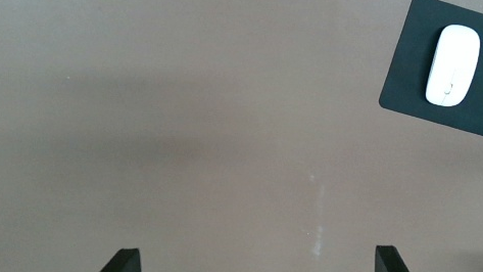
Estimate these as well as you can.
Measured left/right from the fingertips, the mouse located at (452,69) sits 23 centimetres right.
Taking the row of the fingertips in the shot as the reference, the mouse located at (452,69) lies above it.
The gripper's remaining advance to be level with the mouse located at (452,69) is 37 centimetres.
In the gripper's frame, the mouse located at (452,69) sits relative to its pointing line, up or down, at 8 centimetres up.
